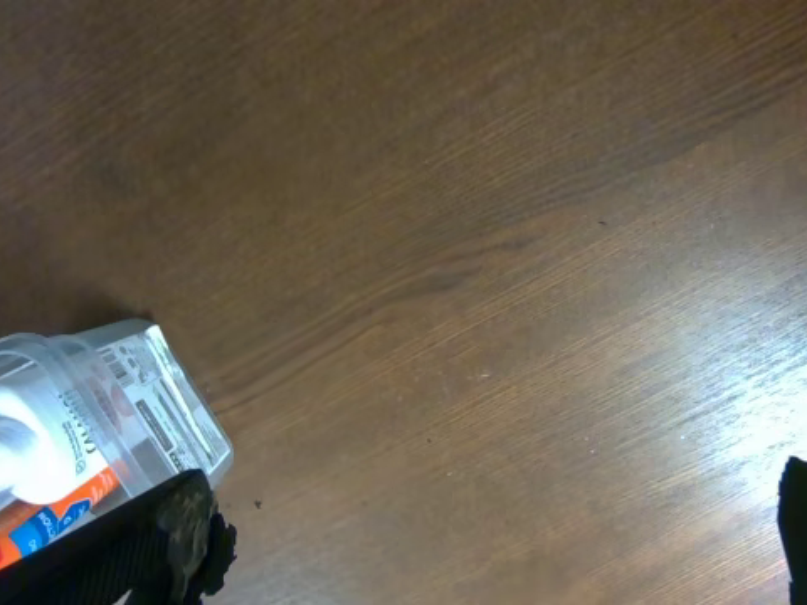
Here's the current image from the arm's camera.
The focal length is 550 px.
> Determine how far the end effector tips are from the white bottle at (29, 454). (in mm)
253
